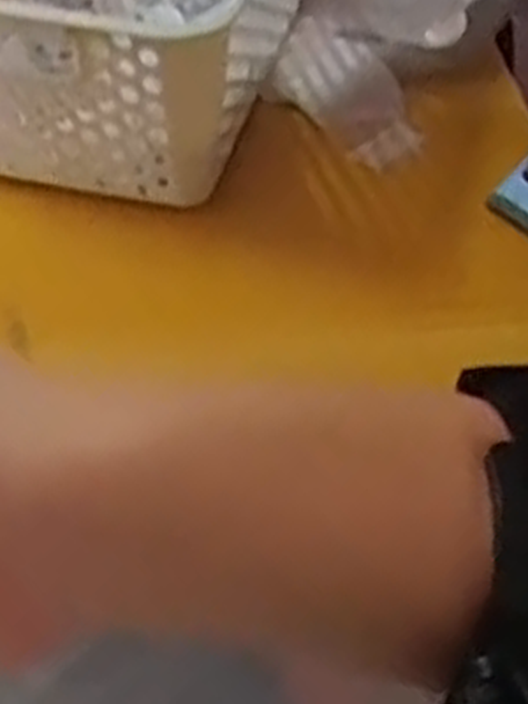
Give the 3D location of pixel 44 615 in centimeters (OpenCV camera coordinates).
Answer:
(-4.2, 5.1, 23.9)

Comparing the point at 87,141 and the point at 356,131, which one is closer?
the point at 87,141

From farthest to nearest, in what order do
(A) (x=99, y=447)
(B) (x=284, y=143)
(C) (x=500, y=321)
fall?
1. (B) (x=284, y=143)
2. (C) (x=500, y=321)
3. (A) (x=99, y=447)

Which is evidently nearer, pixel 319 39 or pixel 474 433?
pixel 474 433

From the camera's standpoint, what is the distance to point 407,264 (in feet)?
1.969

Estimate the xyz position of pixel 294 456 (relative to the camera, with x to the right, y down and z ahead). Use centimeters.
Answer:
(0.6, 1.9, 22.9)

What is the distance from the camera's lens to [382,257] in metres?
0.607

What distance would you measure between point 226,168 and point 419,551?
43.7 centimetres

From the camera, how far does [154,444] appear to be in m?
0.222

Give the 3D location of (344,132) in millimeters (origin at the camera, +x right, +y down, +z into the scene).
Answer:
(43, -118, 672)

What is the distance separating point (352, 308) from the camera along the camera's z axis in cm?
60.3

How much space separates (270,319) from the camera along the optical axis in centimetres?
62.6

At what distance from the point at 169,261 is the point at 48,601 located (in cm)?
41.1

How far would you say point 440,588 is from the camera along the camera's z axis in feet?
0.757

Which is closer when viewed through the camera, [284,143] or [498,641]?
[498,641]

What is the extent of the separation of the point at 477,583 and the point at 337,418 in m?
0.041

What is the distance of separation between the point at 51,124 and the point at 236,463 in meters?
0.404

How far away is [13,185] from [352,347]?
196mm

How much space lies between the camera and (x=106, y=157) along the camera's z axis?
24.03 inches

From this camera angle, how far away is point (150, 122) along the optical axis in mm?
584

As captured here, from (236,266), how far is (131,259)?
2.32 inches

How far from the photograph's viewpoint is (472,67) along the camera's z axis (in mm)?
733

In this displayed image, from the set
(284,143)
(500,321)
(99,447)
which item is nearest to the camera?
(99,447)
